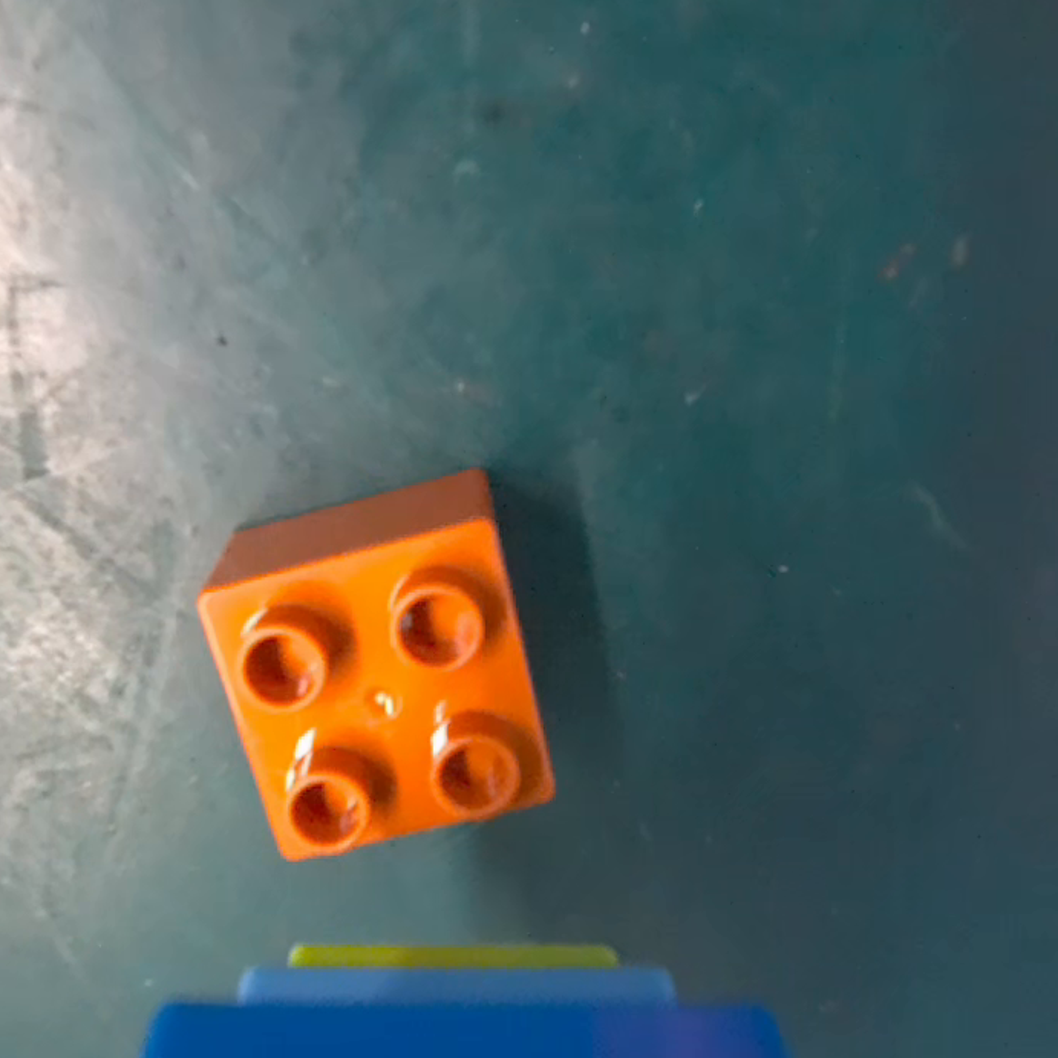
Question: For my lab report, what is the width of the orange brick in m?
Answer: 0.03 metres

